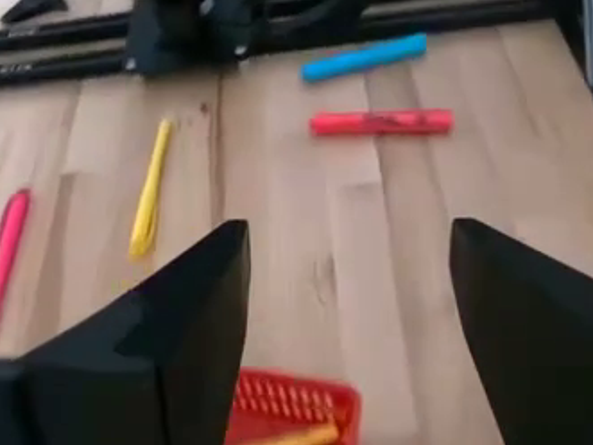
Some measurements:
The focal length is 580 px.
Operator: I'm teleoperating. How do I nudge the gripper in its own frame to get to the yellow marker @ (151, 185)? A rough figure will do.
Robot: left: 0.14 m; down: 0.14 m; forward: 0.35 m
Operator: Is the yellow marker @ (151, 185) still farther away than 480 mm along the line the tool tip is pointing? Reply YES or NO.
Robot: NO
